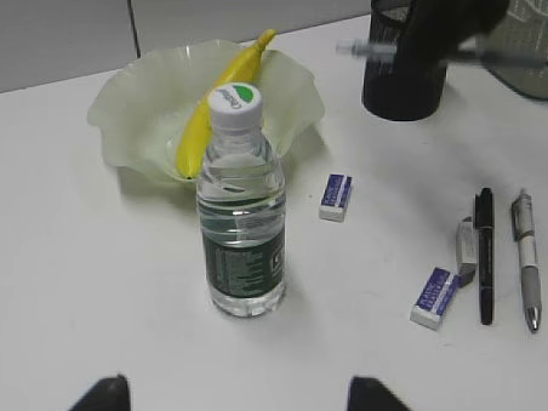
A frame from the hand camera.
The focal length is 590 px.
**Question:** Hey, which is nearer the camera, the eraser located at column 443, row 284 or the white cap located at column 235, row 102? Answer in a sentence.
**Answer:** The nearer one is the white cap.

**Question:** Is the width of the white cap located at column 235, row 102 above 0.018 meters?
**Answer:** yes

